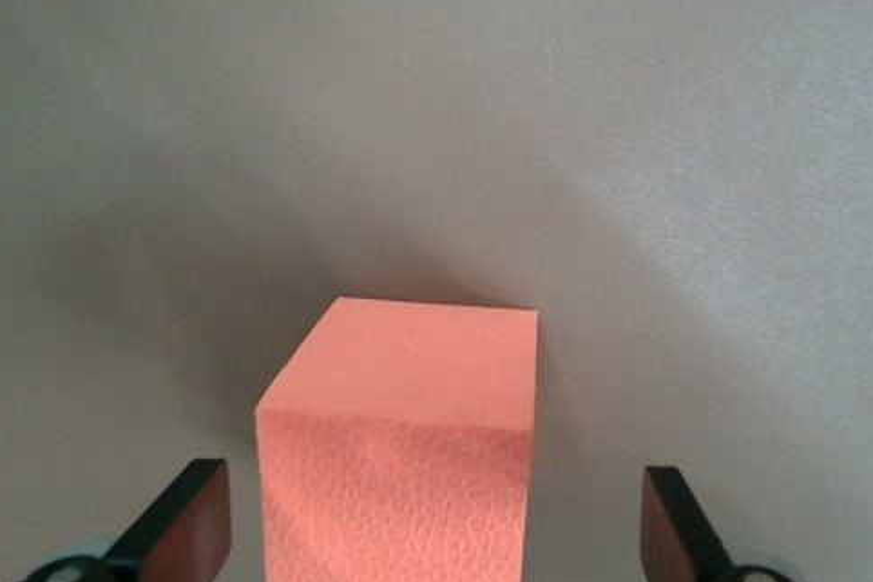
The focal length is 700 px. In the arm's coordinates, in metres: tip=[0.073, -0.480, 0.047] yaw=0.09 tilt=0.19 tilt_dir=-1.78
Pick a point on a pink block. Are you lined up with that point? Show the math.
Pink block: at (393, 425)
Spot straight below the gripper: (437, 500)
Gap right in the image ~ -0.008 m
Gap up in the image ~ 0.025 m
Image right, in the arm's axes = (cos(yaw), sin(yaw)) = (cos(0.09), sin(0.09)) = (0.996, 0.090)
Image up, in the arm's axes = (-sin(yaw), cos(yaw)) = (-0.090, 0.996)
Move = gap right * image right + gap up * image up = -0.008 * (0.996, 0.090) + 0.025 * (-0.090, 0.996) = (-0.010, 0.024) m
Goal = tip + move = (0.073, -0.480) + (-0.010, 0.024) = (0.063, -0.456) m
Distance to move = sqrt((-0.010)**2 + 0.024**2) = 0.026 m
Lined up (within 0.02 m)? 0.026 >= 0.02, so no
